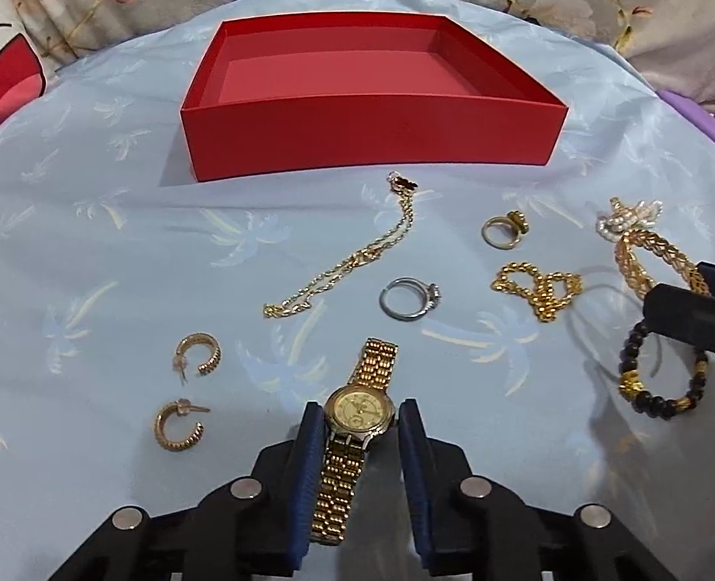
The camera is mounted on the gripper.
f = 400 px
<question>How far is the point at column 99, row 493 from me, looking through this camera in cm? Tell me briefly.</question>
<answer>10.3 cm from the camera.</answer>
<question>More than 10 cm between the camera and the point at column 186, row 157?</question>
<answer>Yep.</answer>
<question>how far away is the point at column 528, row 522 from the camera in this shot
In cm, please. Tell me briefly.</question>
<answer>Around 6.1 cm.</answer>
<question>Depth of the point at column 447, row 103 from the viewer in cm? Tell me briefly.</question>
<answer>I'd say 20.8 cm.</answer>
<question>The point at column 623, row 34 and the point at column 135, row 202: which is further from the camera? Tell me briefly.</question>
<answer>The point at column 623, row 34.</answer>
